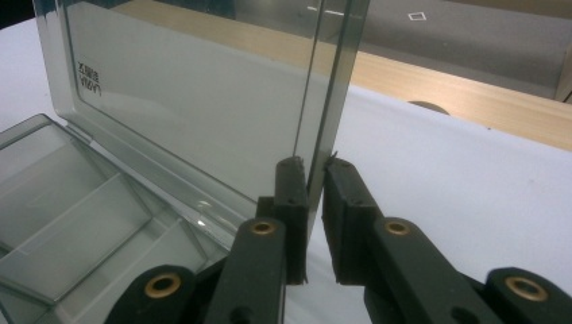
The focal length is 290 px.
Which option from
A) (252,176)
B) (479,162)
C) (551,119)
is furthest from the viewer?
(551,119)

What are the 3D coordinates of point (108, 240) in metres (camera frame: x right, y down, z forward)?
(-0.095, 0.043, 0.157)

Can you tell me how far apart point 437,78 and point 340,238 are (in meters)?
0.282

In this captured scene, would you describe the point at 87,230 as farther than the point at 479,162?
No

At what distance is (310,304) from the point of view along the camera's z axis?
141 mm

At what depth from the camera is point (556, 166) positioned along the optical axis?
185 mm

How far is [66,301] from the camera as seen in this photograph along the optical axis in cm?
14.6

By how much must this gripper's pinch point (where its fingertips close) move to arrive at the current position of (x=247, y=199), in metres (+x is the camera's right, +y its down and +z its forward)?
(-0.025, 0.009, 0.013)

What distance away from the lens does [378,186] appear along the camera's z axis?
18.6 centimetres

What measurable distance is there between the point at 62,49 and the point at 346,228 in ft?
0.668

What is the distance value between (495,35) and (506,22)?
0.757 ft

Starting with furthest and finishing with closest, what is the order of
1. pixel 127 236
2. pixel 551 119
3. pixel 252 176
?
pixel 551 119 → pixel 127 236 → pixel 252 176

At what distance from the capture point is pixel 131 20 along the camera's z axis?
14.3 cm

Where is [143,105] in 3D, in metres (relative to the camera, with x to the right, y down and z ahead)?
(-0.076, -0.030, 0.156)

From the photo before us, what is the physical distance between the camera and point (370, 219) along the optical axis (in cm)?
7.3

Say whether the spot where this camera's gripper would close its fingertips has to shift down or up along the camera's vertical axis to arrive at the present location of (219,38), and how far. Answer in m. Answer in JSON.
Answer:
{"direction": "up", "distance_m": 0.054}

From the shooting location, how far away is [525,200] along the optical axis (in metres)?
0.171

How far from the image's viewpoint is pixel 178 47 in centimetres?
12.6

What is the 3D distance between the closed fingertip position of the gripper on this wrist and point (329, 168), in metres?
0.020

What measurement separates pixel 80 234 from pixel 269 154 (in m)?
0.105

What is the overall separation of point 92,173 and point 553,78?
6.294 ft

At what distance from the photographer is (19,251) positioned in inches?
4.82

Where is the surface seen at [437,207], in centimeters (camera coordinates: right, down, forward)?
(9.0, 2.7, 17.3)

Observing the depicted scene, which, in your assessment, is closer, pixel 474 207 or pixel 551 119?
pixel 474 207

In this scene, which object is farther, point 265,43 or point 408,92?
point 408,92

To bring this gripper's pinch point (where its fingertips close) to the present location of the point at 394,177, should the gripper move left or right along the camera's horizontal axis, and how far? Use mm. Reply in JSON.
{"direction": "right", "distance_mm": 62}

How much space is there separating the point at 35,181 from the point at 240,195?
0.401 feet
